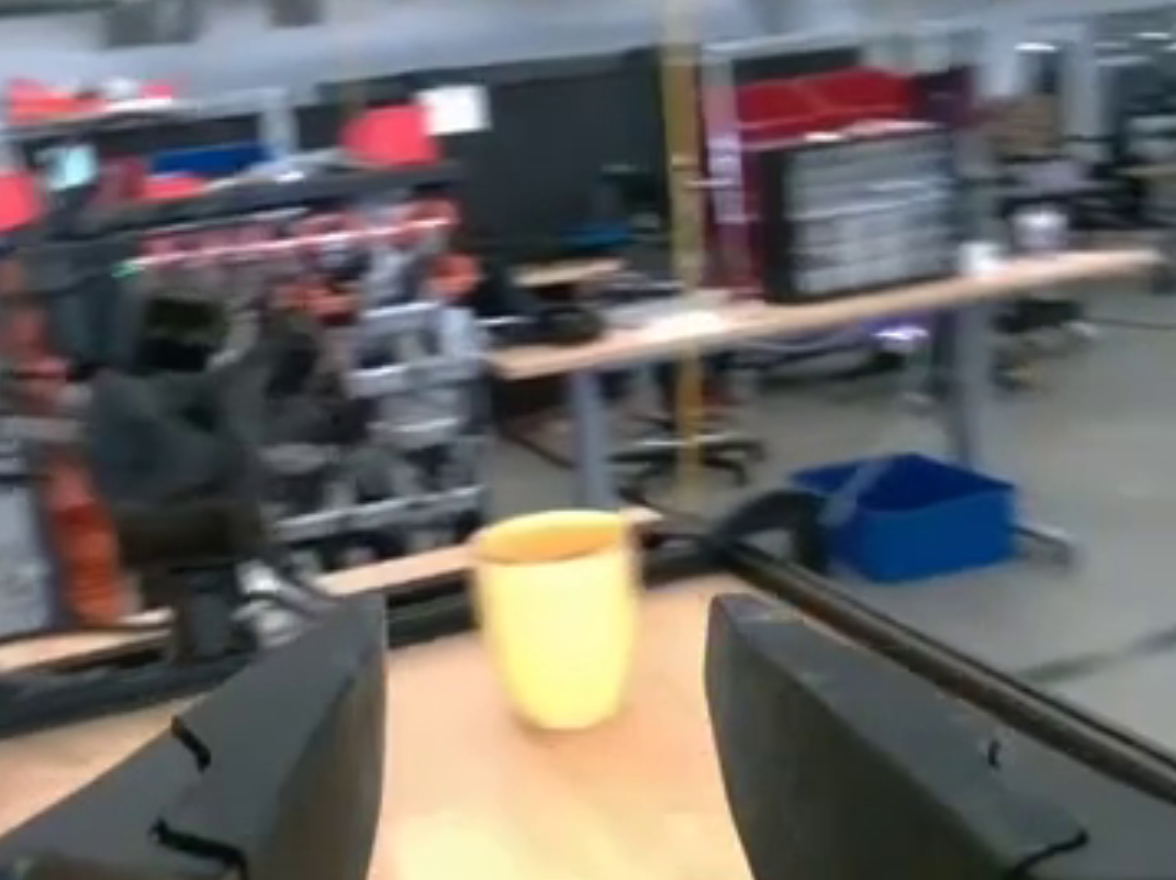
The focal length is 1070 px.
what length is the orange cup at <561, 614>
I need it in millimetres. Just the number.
121
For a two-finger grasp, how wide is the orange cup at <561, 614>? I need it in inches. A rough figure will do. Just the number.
3
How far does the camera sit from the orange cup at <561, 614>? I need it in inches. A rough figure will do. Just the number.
22
